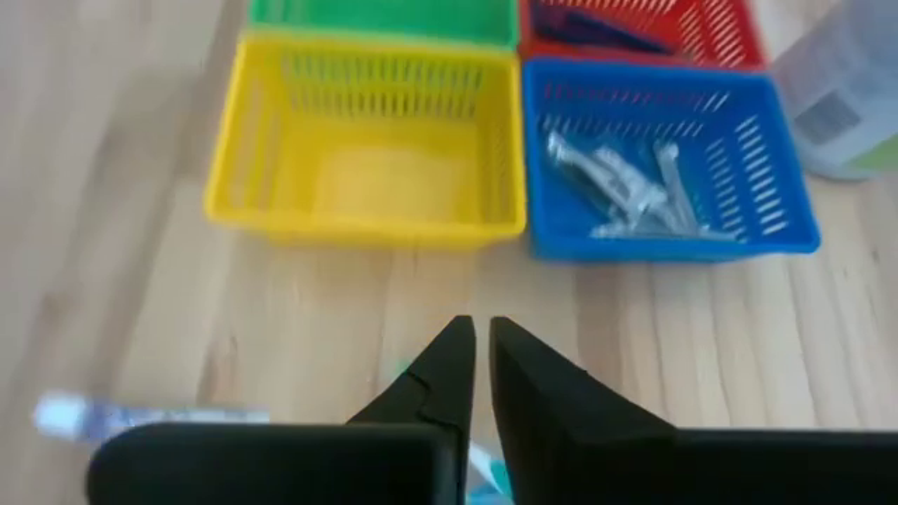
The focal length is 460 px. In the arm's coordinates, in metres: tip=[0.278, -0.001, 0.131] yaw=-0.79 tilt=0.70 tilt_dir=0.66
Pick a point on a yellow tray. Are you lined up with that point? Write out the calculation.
Yellow tray: at (369, 156)
Where the gripper would land if lowered vertically: (438, 379)
Gap right in the image ≈ -0.045 m
Gap up in the image ≈ 0.139 m
Image right, in the arm's axes = (cos(yaw), sin(yaw)) = (cos(-0.79), sin(-0.79)) = (0.704, -0.710)
Image up, in the arm's axes = (-sin(yaw), cos(yaw)) = (0.710, 0.704)
Move = gap right × image right + gap up × image up = -0.045 × (0.704, -0.710) + 0.139 × (0.710, 0.704) = (0.067, 0.130) m
Goal = tip + move = (0.278, -0.001) + (0.067, 0.130) = (0.345, 0.129) m
Length of the move = √(0.067² + 0.130²) = 0.146 m
Lined up (within 0.02 m)? 0.146 ≥ 0.02, so no
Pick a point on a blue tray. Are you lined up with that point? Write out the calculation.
Blue tray: at (709, 110)
Where the gripper would land if lowered vertically: (438, 379)
Gap right in the image ≈ 0.170 m
Gap up in the image ≈ 0.164 m
Image right, in the arm's axes = (cos(yaw), sin(yaw)) = (cos(-0.79), sin(-0.79)) = (0.704, -0.710)
Image up, in the arm's axes = (-sin(yaw), cos(yaw)) = (0.710, 0.704)
Move = gap right × image right + gap up × image up = 0.170 × (0.704, -0.710) + 0.164 × (0.710, 0.704) = (0.236, -0.005) m
Goal = tip + move = (0.278, -0.001) + (0.236, -0.005) = (0.514, -0.006) m
Length of the move = √(0.236² + (-0.005)²) = 0.236 m
Lined up (within 0.02 m)? 0.236 ≥ 0.02, so no
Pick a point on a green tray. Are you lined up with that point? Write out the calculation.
Green tray: at (479, 21)
Where the gripper would land if lowered vertically: (438, 379)
Gap right in the image ≈ 0.029 m
Gap up in the image ≈ 0.257 m
Image right, in the arm's axes = (cos(yaw), sin(yaw)) = (cos(-0.79), sin(-0.79)) = (0.704, -0.710)
Image up, in the arm's axes = (-sin(yaw), cos(yaw)) = (0.710, 0.704)
Move = gap right × image right + gap up × image up = 0.029 × (0.704, -0.710) + 0.257 × (0.710, 0.704) = (0.203, 0.160) m
Goal = tip + move = (0.278, -0.001) + (0.203, 0.160) = (0.481, 0.159) m
Length of the move = √(0.203² + 0.160²) = 0.258 m
Lined up (within 0.02 m)? 0.258 ≥ 0.02, so no
